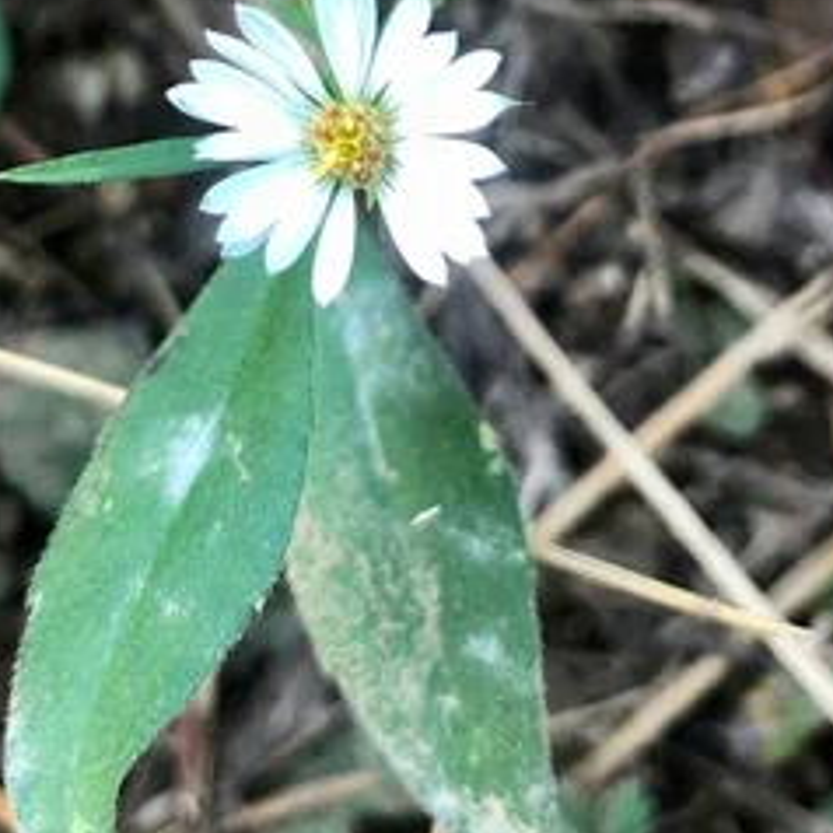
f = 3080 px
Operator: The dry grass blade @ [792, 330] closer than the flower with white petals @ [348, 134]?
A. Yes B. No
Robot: B.
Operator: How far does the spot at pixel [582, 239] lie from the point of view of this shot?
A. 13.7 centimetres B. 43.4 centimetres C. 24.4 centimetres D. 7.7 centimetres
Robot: C.
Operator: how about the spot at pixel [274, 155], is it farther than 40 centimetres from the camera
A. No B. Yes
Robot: A.
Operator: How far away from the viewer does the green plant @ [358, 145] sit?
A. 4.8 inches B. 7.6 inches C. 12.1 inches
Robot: B.
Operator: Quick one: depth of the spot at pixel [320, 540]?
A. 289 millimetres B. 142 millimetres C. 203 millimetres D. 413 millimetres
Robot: C.
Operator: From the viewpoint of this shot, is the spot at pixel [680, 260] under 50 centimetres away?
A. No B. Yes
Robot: B.
